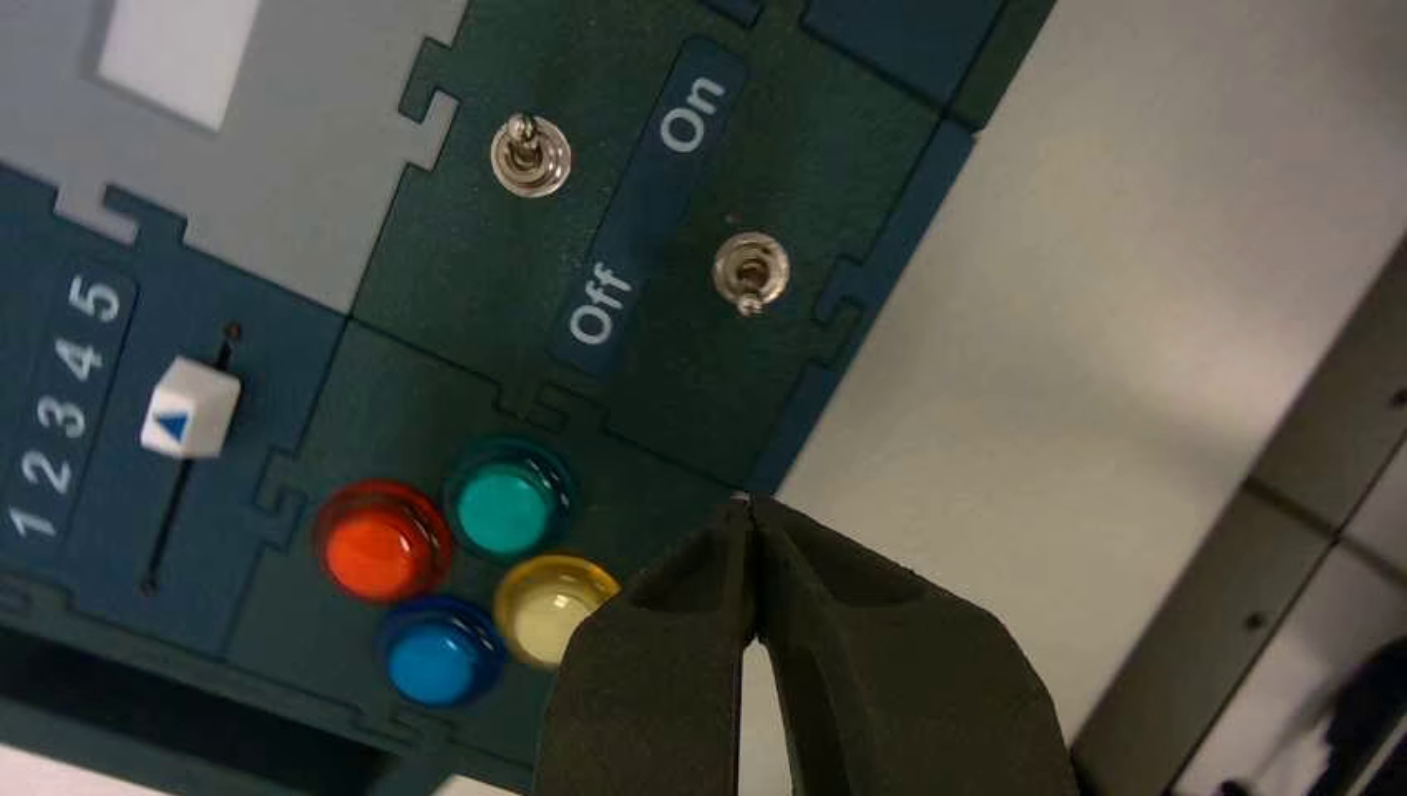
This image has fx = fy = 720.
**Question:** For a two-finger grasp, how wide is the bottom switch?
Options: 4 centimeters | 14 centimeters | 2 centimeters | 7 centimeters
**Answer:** 2 centimeters

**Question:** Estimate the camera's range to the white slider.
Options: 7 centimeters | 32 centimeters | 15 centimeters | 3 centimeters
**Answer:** 15 centimeters

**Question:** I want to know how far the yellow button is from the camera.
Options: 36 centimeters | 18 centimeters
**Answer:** 18 centimeters

